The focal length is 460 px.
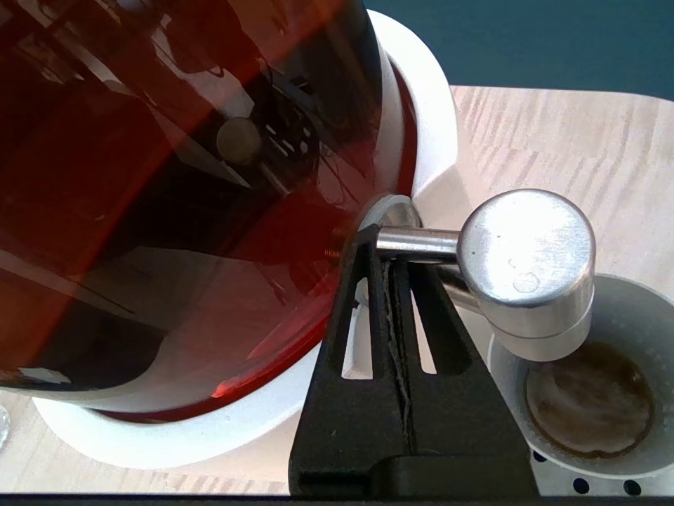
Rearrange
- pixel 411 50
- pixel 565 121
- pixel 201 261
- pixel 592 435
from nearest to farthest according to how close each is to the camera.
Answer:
pixel 201 261, pixel 411 50, pixel 592 435, pixel 565 121

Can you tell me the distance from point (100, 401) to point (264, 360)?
2.06 inches

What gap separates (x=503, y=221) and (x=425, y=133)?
0.246 feet

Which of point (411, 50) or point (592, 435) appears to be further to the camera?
point (592, 435)

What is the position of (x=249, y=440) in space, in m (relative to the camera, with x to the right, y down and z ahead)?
(-0.024, 0.052, 0.127)

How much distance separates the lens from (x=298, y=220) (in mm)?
128

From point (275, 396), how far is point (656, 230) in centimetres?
32.0

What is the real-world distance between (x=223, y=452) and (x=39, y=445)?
50.3 centimetres

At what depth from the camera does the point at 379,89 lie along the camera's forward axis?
0.141 metres

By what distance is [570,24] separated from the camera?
0.824m

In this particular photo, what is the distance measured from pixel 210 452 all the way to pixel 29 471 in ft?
1.648

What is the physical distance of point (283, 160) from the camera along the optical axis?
0.120 metres

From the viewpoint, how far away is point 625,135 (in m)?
0.362

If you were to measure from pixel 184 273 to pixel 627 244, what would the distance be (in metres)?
0.330

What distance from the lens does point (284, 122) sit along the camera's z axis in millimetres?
117

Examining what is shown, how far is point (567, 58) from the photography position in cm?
78.7

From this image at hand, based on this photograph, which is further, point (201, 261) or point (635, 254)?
point (635, 254)

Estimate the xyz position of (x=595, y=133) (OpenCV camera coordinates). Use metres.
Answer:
(0.213, -0.099, 0.374)

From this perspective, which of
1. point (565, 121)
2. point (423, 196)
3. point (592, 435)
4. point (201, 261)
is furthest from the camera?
point (565, 121)

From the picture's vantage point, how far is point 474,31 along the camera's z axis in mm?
917

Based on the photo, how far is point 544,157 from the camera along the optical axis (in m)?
0.387

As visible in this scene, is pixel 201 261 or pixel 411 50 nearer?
pixel 201 261

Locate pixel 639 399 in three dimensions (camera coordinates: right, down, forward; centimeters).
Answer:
(16.3, 7.9, 24.1)
